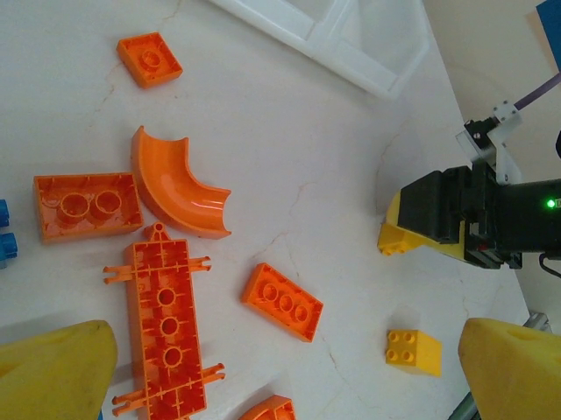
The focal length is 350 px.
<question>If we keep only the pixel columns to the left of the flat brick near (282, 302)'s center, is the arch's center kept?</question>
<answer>Yes.</answer>
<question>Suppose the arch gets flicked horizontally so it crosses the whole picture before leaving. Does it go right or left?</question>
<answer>Right.</answer>
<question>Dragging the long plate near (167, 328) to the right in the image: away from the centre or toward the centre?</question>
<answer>Toward the centre.</answer>
